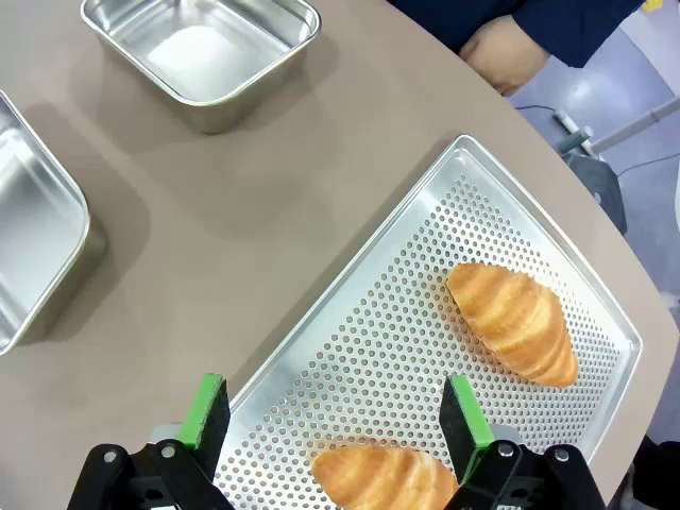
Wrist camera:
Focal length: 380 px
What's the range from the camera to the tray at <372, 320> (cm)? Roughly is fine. About 27 cm
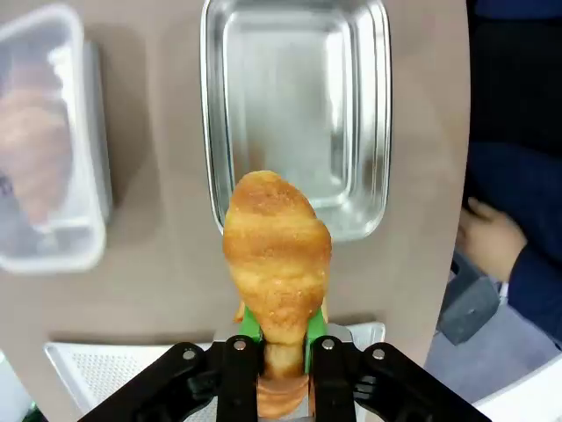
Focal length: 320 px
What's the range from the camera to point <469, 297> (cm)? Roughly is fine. About 97 cm
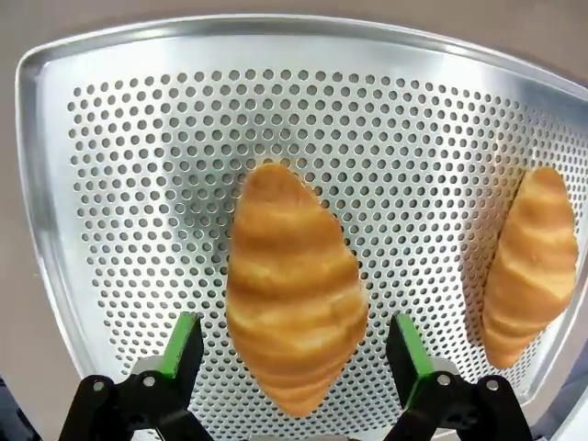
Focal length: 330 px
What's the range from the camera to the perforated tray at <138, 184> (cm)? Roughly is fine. About 15 cm
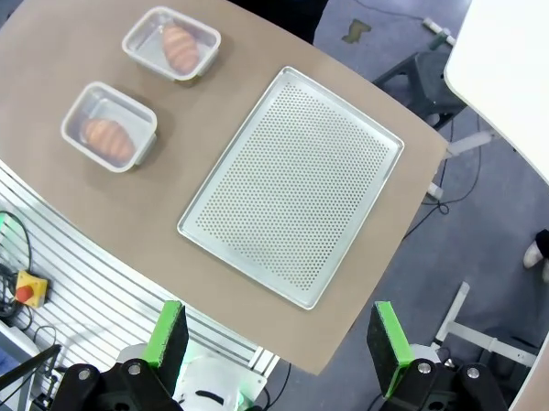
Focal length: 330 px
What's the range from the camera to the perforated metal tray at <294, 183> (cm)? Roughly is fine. About 65 cm
